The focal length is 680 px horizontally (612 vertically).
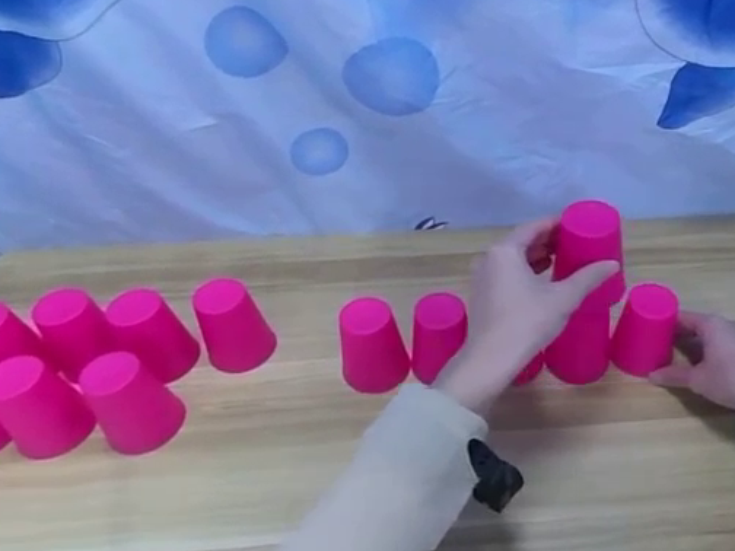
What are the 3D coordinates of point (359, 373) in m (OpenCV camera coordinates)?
(-0.005, 0.093, 0.616)

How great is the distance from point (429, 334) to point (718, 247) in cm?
35.8

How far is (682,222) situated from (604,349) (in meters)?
0.274

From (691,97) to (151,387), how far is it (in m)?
0.544

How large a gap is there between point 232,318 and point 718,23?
0.509 meters

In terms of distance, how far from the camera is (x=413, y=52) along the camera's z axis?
0.582m

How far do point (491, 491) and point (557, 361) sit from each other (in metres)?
0.194

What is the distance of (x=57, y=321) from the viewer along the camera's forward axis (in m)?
0.639

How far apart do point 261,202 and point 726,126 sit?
489mm

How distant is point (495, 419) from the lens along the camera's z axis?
58.3 cm

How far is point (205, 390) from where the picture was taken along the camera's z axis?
0.662 m

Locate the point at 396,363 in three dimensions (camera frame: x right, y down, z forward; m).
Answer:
(0.027, 0.087, 0.626)

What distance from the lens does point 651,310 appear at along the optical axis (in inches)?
21.79

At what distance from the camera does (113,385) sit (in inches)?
22.90

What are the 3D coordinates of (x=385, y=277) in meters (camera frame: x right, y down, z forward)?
(0.020, 0.002, 0.724)

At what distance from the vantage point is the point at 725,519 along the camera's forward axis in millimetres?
503

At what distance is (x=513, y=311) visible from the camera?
43.2 cm

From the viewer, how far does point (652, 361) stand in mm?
583
